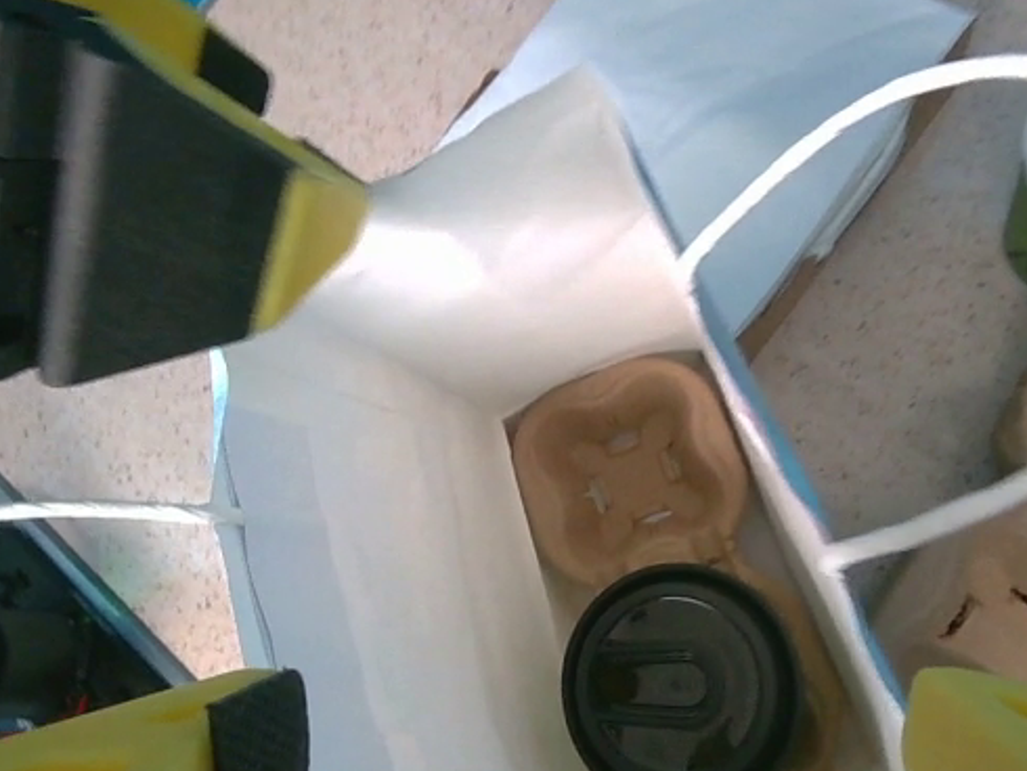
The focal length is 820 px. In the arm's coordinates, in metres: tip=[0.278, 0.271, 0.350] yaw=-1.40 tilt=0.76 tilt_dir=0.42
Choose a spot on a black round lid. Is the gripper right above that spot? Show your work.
Black round lid: at (688, 711)
Where the gripper would land: (733, 654)
Gap right in the image ~ -0.016 m
Gap up in the image ~ -0.018 m
Image right, in the arm's axes = (cos(yaw), sin(yaw)) = (cos(-1.40), sin(-1.40)) = (0.170, -0.985)
Image up, in the arm's axes = (-sin(yaw), cos(yaw)) = (0.985, 0.170)
Move = gap right * image right + gap up * image up = -0.016 * (0.170, -0.985) + (-0.018) * (0.985, 0.170) = (-0.020, 0.013) m
Target = tip + move = (0.278, 0.271) + (-0.020, 0.013) = (0.258, 0.284) m
Distance to move = sqrt((-0.020)**2 + 0.013**2) = 0.024 m
Lined up (within 0.02 m)? 0.024 >= 0.02, so no
